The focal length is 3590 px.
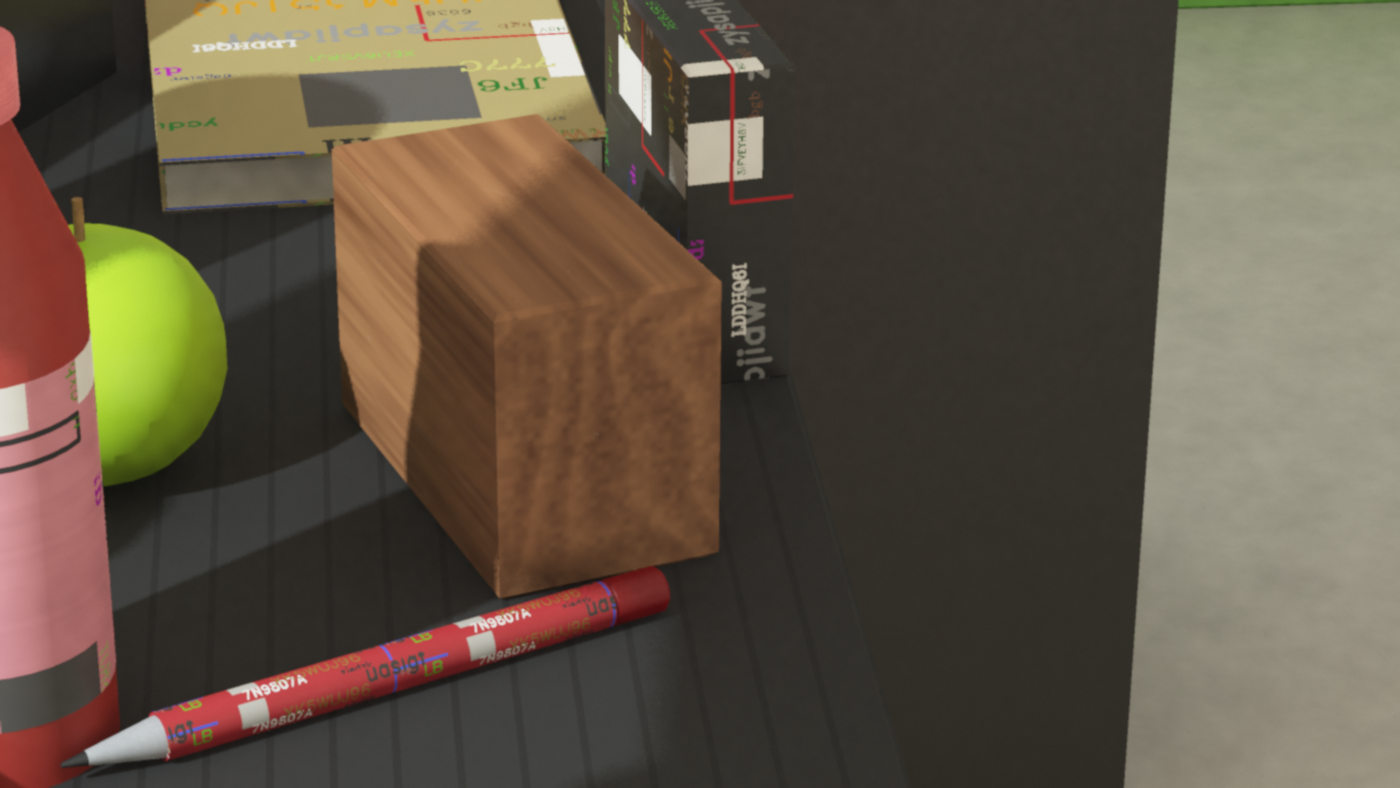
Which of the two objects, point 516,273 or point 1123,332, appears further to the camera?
point 1123,332

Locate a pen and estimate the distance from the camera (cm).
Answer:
(383, 669), 75.7 cm

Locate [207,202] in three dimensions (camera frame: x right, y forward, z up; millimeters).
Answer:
(-136, 994, 53)

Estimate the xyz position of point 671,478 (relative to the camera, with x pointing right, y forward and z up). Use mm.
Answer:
(-6, 804, -19)

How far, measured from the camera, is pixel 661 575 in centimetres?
79.0

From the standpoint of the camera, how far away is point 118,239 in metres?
0.83

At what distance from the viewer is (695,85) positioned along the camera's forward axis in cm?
86.0

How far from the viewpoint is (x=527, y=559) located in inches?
31.37

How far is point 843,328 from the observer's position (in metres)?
2.23

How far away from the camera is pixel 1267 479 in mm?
2843

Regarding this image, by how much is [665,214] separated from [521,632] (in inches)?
6.24

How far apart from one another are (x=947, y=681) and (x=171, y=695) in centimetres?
161.4

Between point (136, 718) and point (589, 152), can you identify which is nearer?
point (136, 718)

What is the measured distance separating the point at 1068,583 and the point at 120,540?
1549 millimetres

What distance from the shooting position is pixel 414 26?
1.08 meters

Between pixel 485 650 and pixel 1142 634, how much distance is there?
6.216 feet

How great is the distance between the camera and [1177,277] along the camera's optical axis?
3.19 m

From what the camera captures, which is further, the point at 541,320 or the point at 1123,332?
the point at 1123,332
